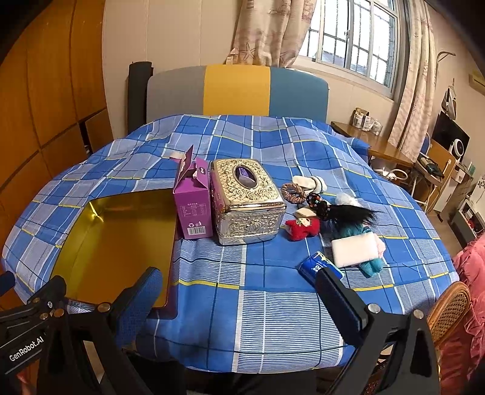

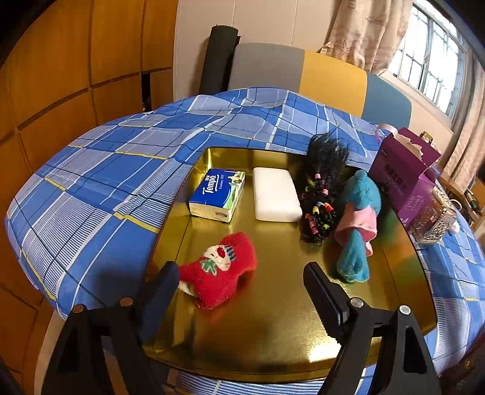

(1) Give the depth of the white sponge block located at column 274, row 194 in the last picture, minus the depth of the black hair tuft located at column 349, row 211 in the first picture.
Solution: -0.113 meters
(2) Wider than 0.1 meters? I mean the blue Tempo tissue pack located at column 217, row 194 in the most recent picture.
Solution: no
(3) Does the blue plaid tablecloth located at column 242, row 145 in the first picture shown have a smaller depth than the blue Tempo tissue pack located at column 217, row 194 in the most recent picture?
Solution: no
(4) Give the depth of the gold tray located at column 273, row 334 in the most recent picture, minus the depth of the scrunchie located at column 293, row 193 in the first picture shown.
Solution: -0.340 meters
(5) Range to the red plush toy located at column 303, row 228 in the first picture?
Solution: about 0.365 meters
